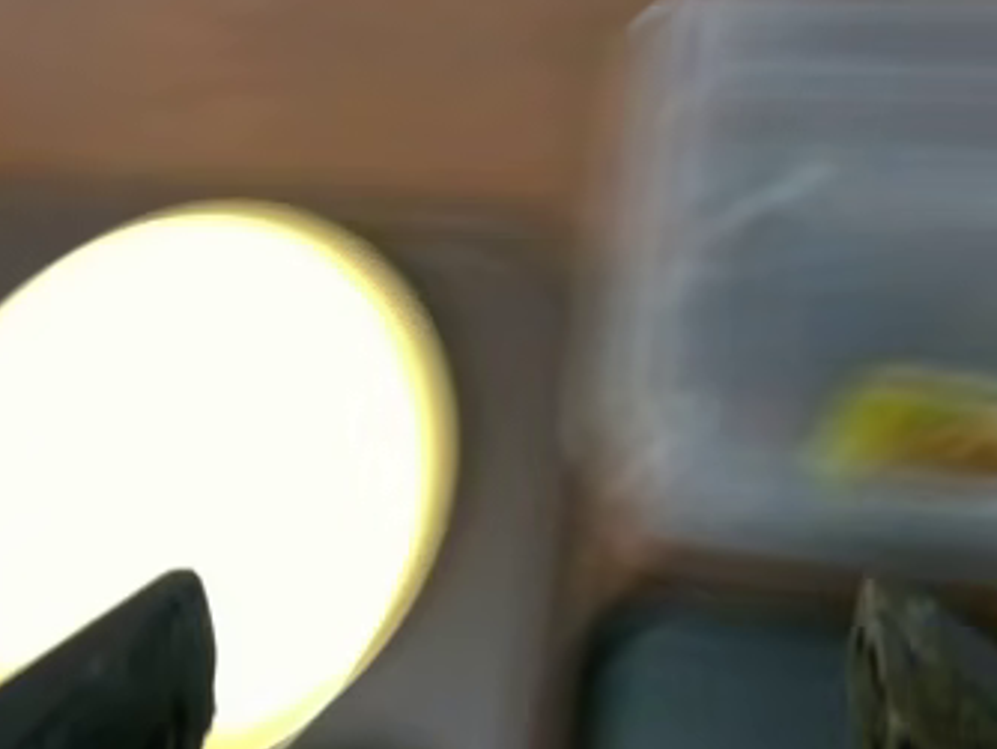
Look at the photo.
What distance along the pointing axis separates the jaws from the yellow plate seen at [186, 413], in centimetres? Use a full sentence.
Along the tool axis, the yellow plate seen at [186, 413] sits beyond the tool tip by 22.0 centimetres.

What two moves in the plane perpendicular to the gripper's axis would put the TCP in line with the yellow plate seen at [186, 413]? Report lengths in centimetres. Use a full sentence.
The sideways and vertical offset from the gripper's axis to the yellow plate seen at [186, 413] is 11.8 centimetres left and 10.6 centimetres down.

